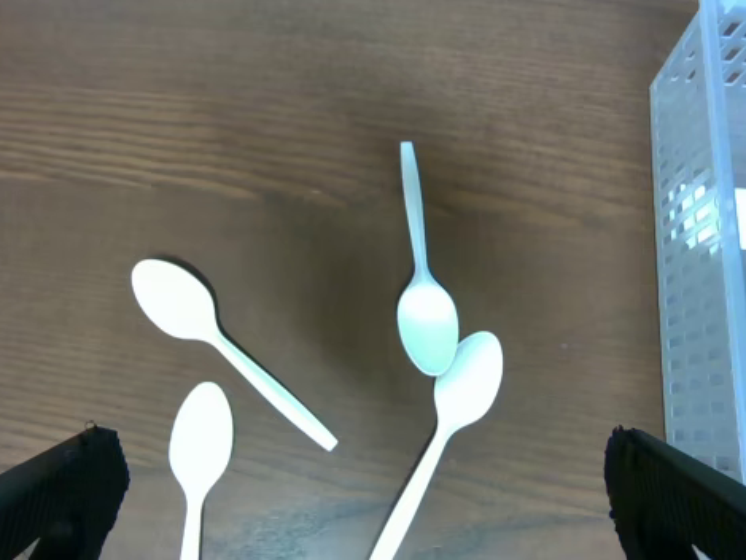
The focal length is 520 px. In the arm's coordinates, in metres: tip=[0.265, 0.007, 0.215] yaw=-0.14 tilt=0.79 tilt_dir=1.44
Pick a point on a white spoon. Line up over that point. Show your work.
White spoon: pixel (204, 425)
Spot straight below the gripper: (359, 453)
Gap right in the image ≈ -0.094 m
Gap up in the image ≈ 0.015 m
Image right, in the arm's axes = (cos(yaw), sin(yaw)) = (cos(-0.14), sin(-0.14)) = (0.990, -0.140)
Image up, in the arm's axes = (-sin(yaw), cos(yaw)) = (0.140, 0.990)
Move = gap right * image right + gap up * image up = -0.094 * (0.990, -0.140) + 0.015 * (0.140, 0.990) = (-0.091, 0.028) m
Target = tip + move = (0.265, 0.007) + (-0.091, 0.028) = (0.174, 0.035) m
Distance to move = sqrt((-0.091)^2 + 0.028^2) = 0.095 m
Lined up to begin with (within 0.02 m)? 0.095 >= 0.02, so no
